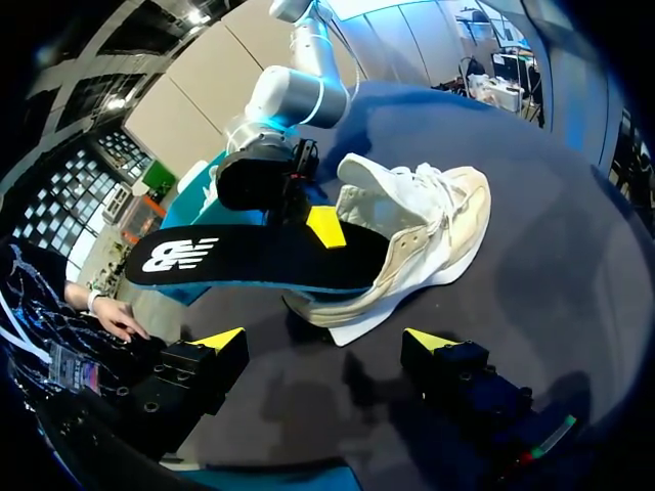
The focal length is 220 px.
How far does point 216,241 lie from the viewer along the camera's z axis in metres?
0.147

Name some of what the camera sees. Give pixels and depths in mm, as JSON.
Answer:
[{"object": "shoe", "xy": [413, 229], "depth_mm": 169}]

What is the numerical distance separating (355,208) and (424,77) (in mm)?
2635

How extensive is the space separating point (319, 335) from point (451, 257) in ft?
0.615

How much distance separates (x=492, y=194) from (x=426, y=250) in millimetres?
184

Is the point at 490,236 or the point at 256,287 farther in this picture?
the point at 256,287

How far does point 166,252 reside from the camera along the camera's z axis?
129 mm

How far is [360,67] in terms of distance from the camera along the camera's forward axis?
4.928ft

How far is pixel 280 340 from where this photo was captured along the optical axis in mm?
293

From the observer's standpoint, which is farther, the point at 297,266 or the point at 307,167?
the point at 307,167

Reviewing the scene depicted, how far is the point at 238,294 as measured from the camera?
0.390 m

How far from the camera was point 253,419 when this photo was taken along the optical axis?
0.771 feet

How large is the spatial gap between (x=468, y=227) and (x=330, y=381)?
234mm

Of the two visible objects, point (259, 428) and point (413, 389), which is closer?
point (413, 389)

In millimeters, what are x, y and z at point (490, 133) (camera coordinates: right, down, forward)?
(335, -238, 293)

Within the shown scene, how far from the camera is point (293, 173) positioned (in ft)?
0.741

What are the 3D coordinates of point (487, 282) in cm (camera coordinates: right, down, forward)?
(18.7, 3.7, 19.6)

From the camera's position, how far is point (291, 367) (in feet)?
0.856
